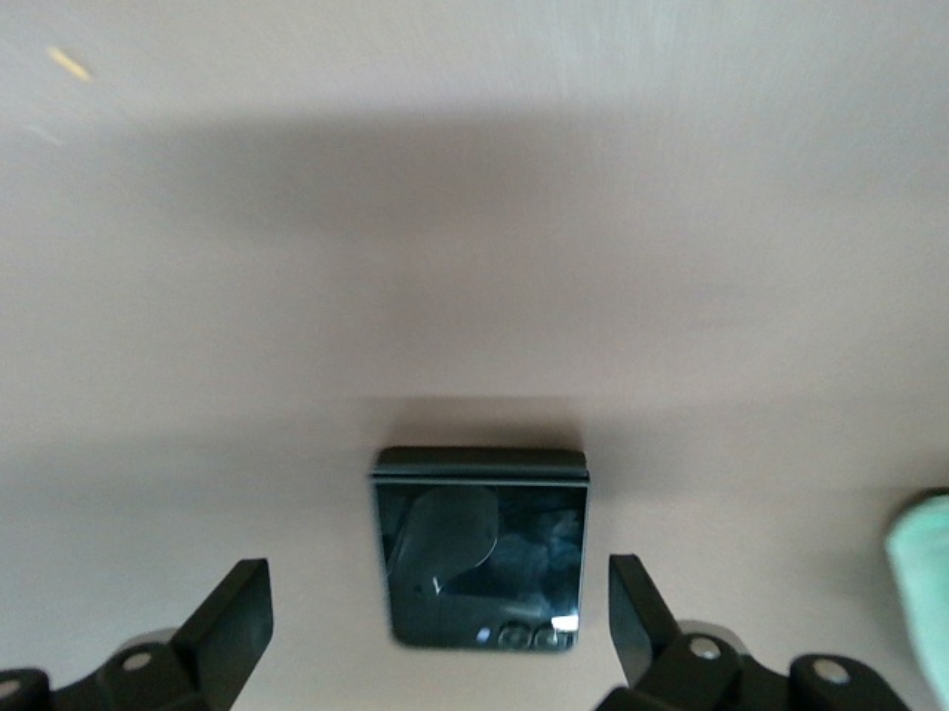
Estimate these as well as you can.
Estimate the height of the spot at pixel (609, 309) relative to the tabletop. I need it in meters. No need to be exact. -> ~0.00 m
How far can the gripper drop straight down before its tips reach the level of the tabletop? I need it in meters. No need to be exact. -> ~0.04 m
